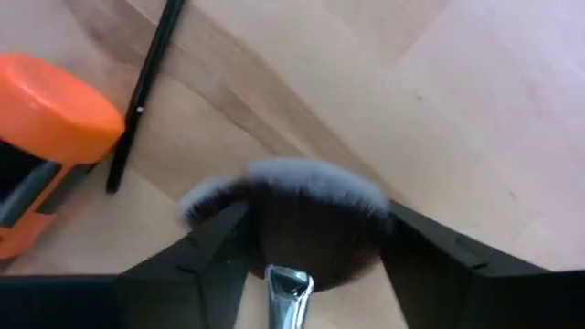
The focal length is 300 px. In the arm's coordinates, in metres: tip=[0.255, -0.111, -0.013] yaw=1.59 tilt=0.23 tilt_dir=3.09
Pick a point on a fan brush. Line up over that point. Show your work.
Fan brush: pixel (306, 216)
Where the gripper would land: (319, 213)
Gap right in the image ≈ -0.006 m
Gap up in the image ≈ 0.003 m
Image right, in the arm's axes = (cos(yaw), sin(yaw)) = (cos(1.59), sin(1.59)) = (-0.019, 1.000)
Image up, in the arm's axes = (-sin(yaw), cos(yaw)) = (-1.000, -0.019)
Move = gap right × image right + gap up × image up = -0.006 × (-0.019, 1.000) + 0.003 × (-1.000, -0.019) = (-0.003, -0.006) m
Target = tip + move = (0.255, -0.111) + (-0.003, -0.006) = (0.252, -0.117) m
Distance to move = √((-0.003)² + (-0.006)²) = 0.007 m
Lined up before moving (within 0.02 m)? 0.007 < 0.02, so yes
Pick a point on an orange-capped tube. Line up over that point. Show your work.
Orange-capped tube: pixel (46, 146)
Where the gripper would land: (319, 213)
Gap right in the image ≈ -0.072 m
Gap up in the image ≈ 0.026 m
Image right, in the arm's axes = (cos(yaw), sin(yaw)) = (cos(1.59), sin(1.59)) = (-0.019, 1.000)
Image up, in the arm's axes = (-sin(yaw), cos(yaw)) = (-1.000, -0.019)
Move = gap right × image right + gap up × image up = -0.072 × (-0.019, 1.000) + 0.026 × (-1.000, -0.019) = (-0.025, -0.072) m
Target = tip + move = (0.255, -0.111) + (-0.025, -0.072) = (0.230, -0.183) m
Distance to move = √((-0.025)² + (-0.072)²) = 0.076 m
Lined up before moving (within 0.02 m)? 0.076 ≥ 0.02, so no
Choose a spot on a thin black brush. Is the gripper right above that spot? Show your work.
Thin black brush: pixel (142, 90)
Where the gripper would land: (319, 213)
Gap right in the image ≈ -0.059 m
Gap up in the image ≈ 0.042 m
Image right, in the arm's axes = (cos(yaw), sin(yaw)) = (cos(1.59), sin(1.59)) = (-0.019, 1.000)
Image up, in the arm's axes = (-sin(yaw), cos(yaw)) = (-1.000, -0.019)
Move = gap right × image right + gap up × image up = -0.059 × (-0.019, 1.000) + 0.042 × (-1.000, -0.019) = (-0.041, -0.060) m
Target = tip + move = (0.255, -0.111) + (-0.041, -0.060) = (0.214, -0.171) m
Distance to move = √((-0.041)² + (-0.060)²) = 0.073 m
Lined up (within 0.02 m)? 0.073 ≥ 0.02, so no
